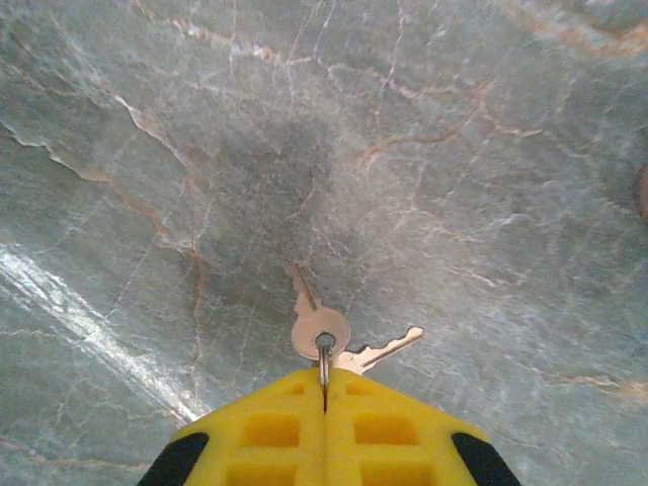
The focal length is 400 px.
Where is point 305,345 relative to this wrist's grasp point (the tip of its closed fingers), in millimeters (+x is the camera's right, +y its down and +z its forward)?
(-7, -5, 21)

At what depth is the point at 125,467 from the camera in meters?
0.116

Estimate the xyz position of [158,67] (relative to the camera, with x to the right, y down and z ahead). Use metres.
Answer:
(-0.042, -0.043, 0.097)

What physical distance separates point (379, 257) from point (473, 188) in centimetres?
3.4

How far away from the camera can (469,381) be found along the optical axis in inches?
4.94

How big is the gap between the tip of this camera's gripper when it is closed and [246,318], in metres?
0.033

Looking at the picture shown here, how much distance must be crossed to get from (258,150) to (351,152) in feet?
0.082

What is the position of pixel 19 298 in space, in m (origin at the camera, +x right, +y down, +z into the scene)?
(-0.081, 0.015, 0.103)

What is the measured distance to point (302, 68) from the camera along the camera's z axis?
102 millimetres

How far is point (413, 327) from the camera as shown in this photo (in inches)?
4.70

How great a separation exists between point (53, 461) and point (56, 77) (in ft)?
0.346

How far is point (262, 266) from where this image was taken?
11.0 centimetres

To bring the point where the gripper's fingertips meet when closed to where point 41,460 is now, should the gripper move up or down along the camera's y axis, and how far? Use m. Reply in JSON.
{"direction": "down", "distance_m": 0.028}

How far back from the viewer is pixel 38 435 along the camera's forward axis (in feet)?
0.364

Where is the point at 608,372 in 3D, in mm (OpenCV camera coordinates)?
(94, 45, 132)

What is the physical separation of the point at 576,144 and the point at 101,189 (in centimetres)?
13.3

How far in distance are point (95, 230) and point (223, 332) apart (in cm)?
4.3

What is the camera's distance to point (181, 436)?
63mm

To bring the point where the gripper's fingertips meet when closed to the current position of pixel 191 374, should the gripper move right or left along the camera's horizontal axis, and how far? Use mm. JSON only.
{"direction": "left", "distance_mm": 40}

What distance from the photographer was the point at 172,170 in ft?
0.336

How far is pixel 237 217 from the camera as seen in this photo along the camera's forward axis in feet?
0.350

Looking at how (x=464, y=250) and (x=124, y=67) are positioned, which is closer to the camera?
(x=124, y=67)

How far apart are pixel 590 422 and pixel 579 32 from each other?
0.125 meters
